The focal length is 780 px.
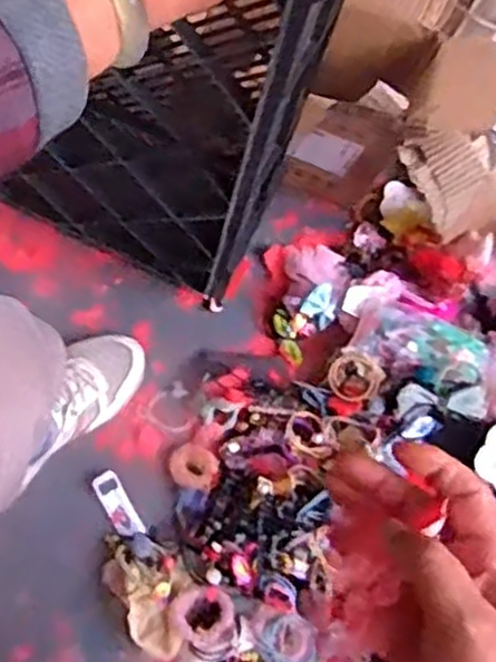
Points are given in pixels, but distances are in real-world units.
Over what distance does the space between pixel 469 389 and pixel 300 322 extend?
0.637 feet

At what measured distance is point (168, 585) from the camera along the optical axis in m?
0.831

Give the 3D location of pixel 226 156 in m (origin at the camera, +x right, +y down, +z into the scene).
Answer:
(-0.019, -0.153, 0.669)

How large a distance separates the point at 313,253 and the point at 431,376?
0.202 meters

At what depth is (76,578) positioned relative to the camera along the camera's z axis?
82.9 cm

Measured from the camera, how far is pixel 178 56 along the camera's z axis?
57.8 cm

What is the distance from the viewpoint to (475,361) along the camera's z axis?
937 mm

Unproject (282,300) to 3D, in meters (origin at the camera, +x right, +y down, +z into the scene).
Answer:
(0.038, -0.041, 0.958)

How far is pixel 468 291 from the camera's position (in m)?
0.977

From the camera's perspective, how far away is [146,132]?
690 millimetres

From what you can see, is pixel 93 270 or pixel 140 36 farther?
pixel 93 270

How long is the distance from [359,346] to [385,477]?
0.512 metres

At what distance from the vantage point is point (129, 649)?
81.7 cm

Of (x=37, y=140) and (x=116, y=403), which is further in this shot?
(x=116, y=403)

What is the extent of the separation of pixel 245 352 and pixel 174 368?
0.087m

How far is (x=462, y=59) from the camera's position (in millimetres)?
883

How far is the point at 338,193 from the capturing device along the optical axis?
1009 millimetres

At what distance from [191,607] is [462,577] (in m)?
0.518

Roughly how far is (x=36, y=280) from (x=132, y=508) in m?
0.290

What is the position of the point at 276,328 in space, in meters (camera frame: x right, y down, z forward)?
(0.031, -0.008, 0.959)
